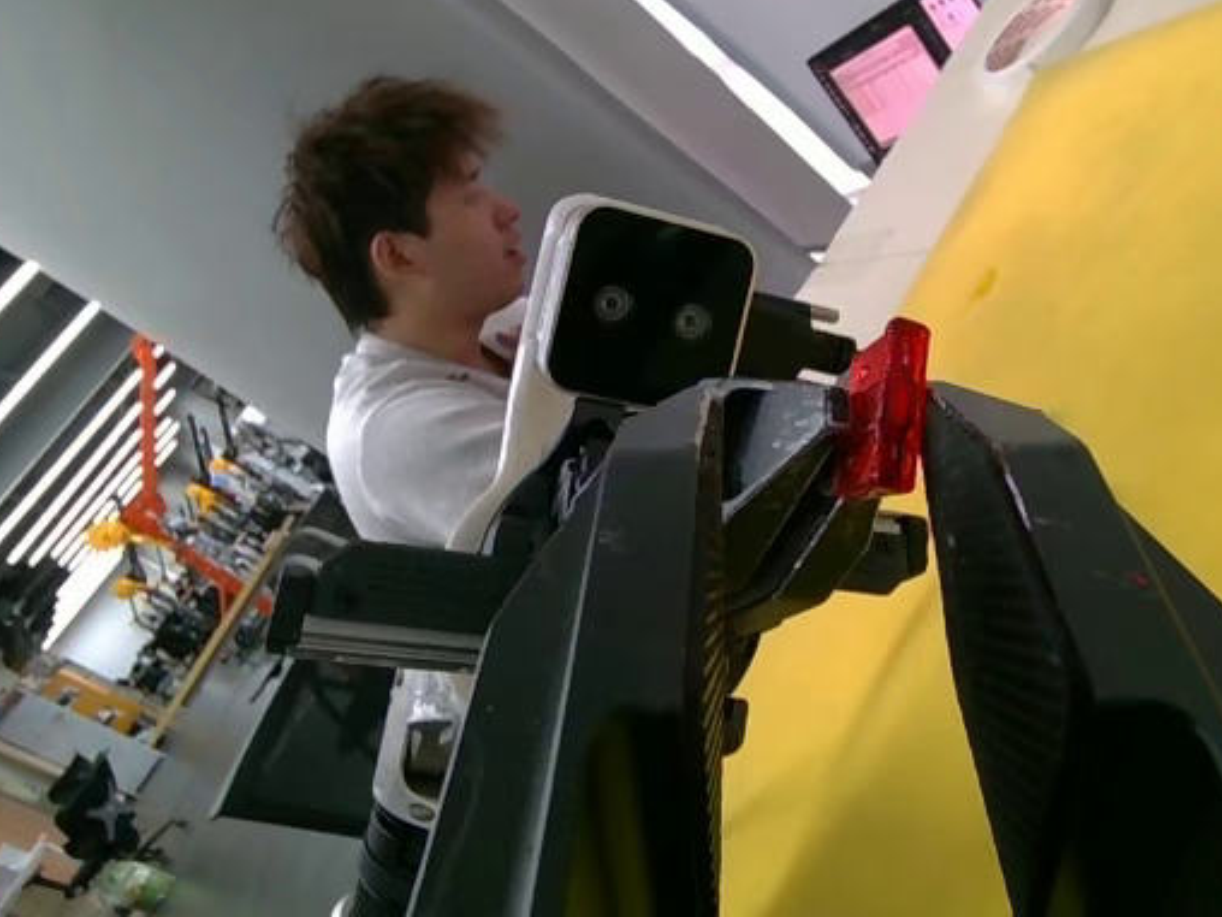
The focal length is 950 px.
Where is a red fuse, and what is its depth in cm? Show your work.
Position in the image: (881, 410)
Endpoints: (874, 498), (896, 321)
Size in the image = √((896 - 874)² + (498 - 321)²) = 178 px
Actual size ≈ 1.9 cm
Distance from the camera = focal length · actual size / size in the image = 950 · 1.9 / 178 = 10.1 cm
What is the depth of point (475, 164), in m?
0.910
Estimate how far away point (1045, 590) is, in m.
0.065
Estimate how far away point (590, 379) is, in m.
0.215
